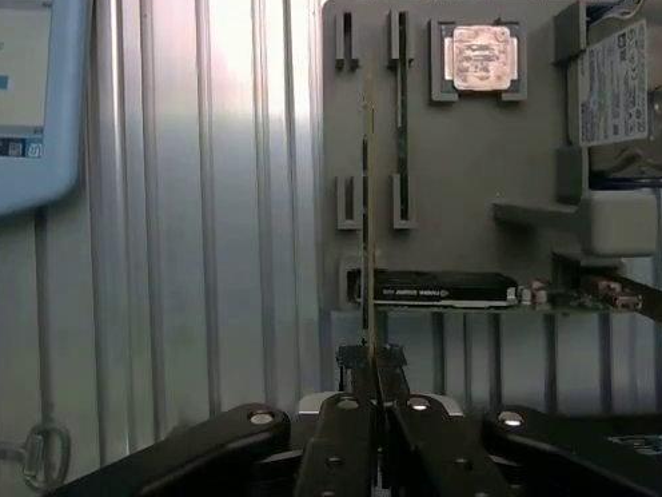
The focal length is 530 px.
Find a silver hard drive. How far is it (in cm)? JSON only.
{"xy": [653, 72], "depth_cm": 26.1}
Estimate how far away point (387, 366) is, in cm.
13.2
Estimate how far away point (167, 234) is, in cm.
36.6
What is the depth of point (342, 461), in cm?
8.3
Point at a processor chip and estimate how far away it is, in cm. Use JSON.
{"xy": [485, 56], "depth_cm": 34.8}
